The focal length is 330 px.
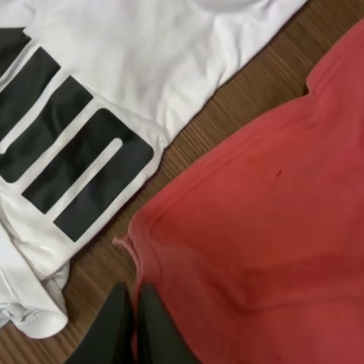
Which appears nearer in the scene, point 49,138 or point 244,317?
point 49,138

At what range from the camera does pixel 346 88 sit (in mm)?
241

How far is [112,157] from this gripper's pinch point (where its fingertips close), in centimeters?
14.2

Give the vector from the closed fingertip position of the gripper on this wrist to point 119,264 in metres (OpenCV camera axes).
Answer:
(-0.031, 0.025, 0.137)

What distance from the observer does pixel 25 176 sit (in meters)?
0.210

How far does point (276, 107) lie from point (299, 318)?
0.479 ft

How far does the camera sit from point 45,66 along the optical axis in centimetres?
20.6

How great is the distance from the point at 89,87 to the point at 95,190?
0.227 feet

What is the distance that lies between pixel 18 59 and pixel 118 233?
0.137m

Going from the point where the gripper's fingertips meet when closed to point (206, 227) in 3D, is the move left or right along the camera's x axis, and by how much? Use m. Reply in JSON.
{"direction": "right", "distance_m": 0.030}

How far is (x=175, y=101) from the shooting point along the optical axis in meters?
0.233

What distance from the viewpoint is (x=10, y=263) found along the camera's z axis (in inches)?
8.07

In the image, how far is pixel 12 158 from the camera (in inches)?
8.23

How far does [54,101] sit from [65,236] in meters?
0.091

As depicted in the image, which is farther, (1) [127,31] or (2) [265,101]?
(2) [265,101]

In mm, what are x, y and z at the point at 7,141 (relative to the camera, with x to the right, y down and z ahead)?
(-118, -28, 208)

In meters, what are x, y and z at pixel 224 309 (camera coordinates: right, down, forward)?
(0.028, 0.085, 0.226)

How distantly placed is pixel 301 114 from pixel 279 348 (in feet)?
0.530

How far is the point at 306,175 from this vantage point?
0.780 feet

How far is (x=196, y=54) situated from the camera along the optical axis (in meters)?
0.234

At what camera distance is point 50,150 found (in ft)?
0.695

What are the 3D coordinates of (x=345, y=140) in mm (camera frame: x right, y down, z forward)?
(110, -29, 239)

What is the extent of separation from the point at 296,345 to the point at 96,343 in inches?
8.50

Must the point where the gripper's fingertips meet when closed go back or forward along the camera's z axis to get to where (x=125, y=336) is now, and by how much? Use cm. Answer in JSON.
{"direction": "back", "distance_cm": 2.5}

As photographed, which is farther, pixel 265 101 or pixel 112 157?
pixel 265 101
